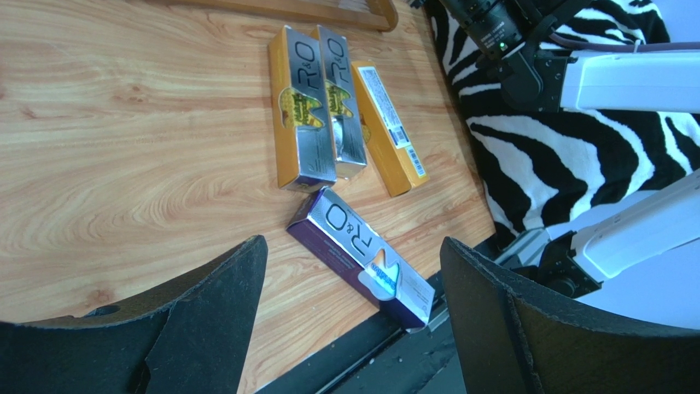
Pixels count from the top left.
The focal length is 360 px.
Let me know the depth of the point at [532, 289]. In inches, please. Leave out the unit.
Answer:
3.6
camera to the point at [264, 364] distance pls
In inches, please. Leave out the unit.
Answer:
11.9
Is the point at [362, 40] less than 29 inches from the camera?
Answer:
Yes
